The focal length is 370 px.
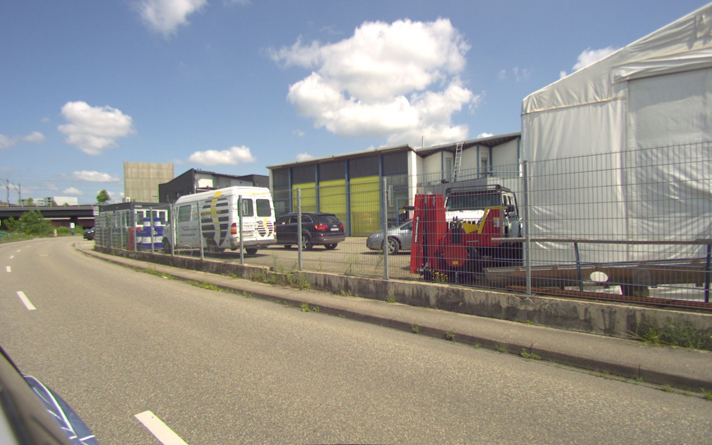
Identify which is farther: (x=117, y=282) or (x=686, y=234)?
(x=117, y=282)

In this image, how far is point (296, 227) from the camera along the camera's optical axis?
867 cm

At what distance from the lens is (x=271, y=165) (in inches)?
1310

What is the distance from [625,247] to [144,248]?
17851mm

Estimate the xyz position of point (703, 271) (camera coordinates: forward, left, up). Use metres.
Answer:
(4.38, -4.19, -0.58)

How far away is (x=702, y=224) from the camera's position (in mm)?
4759

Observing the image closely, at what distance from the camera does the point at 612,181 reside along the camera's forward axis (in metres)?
5.20

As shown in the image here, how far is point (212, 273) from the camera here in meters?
11.2

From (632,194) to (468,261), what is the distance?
2.36 meters

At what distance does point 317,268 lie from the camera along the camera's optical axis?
9545 mm

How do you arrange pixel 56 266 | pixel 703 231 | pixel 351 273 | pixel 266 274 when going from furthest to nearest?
pixel 56 266
pixel 266 274
pixel 351 273
pixel 703 231

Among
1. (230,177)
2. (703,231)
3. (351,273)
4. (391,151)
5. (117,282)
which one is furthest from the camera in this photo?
(230,177)

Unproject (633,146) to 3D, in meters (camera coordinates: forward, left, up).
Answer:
(5.13, -3.92, 1.01)

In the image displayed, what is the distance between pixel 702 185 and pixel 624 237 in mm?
1045

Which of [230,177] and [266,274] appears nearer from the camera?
[266,274]

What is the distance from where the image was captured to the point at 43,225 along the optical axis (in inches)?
2900

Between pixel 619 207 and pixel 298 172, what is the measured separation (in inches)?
1132

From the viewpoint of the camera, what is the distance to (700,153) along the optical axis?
4.75m

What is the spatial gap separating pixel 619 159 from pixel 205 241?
10.8 meters

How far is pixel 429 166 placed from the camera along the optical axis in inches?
1060

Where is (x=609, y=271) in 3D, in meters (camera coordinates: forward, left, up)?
(5.22, -3.65, -0.69)

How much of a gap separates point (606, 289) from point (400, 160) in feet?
79.7

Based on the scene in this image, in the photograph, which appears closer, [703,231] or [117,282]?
[703,231]
